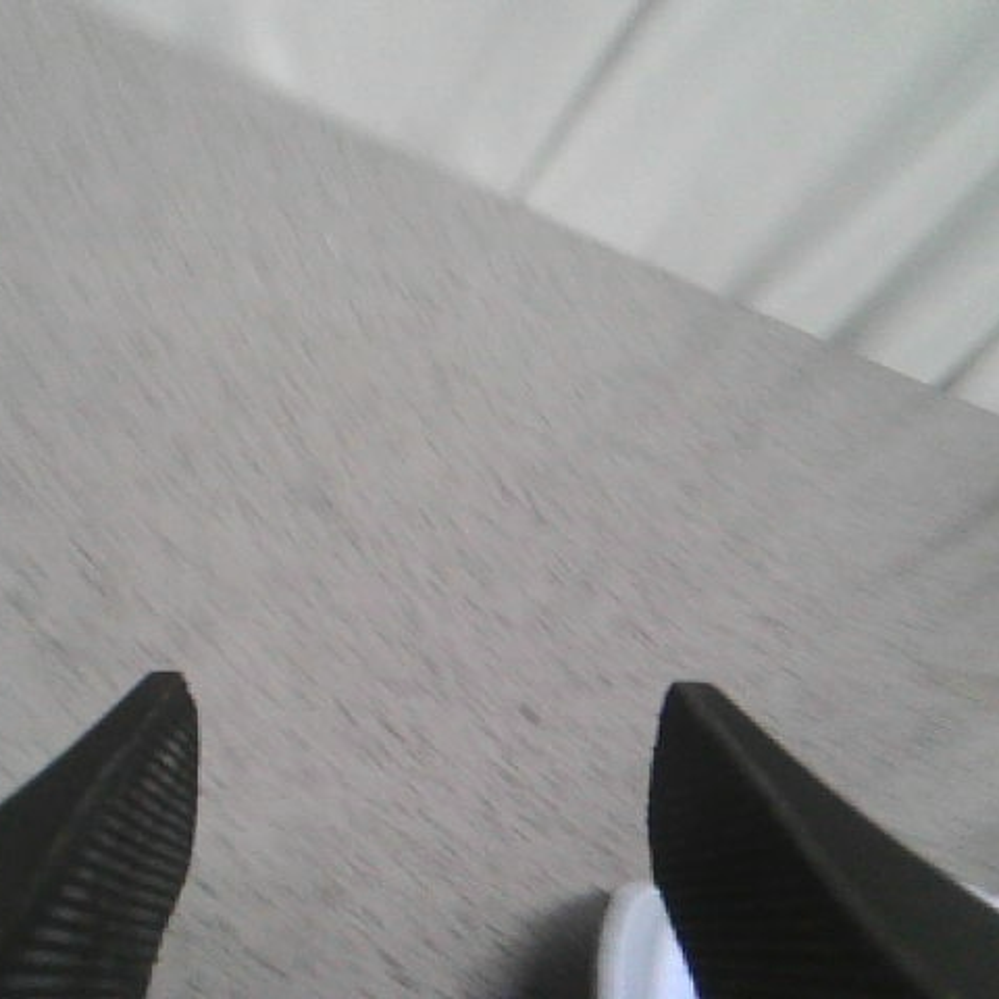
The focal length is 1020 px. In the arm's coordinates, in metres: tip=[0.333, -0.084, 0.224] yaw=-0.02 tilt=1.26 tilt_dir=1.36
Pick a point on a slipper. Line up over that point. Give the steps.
Slipper: pixel (637, 948)
Where the gripper would land: below the image
Error right in the image ≈ 0.099 m
Error up in the image ≈ 0.029 m
Image right, in the arm's axes = (cos(yaw), sin(yaw)) = (cos(-0.02), sin(-0.02)) = (1.000, -0.020)
Image up, in the arm's axes = (-sin(yaw), cos(yaw)) = (0.020, 1.000)
Move = error right · image right + error up · image up = 0.099 · (1.000, -0.020) + 0.029 · (0.020, 1.000) = (0.100, 0.027) m
New position = tip + move = (0.333, -0.084) + (0.100, 0.027) = (0.433, -0.057) m
Length of the move = √(0.100² + 0.027²) = 0.104 m
Lined up before the move (within 0.02 m)? 0.104 ≥ 0.02, so no
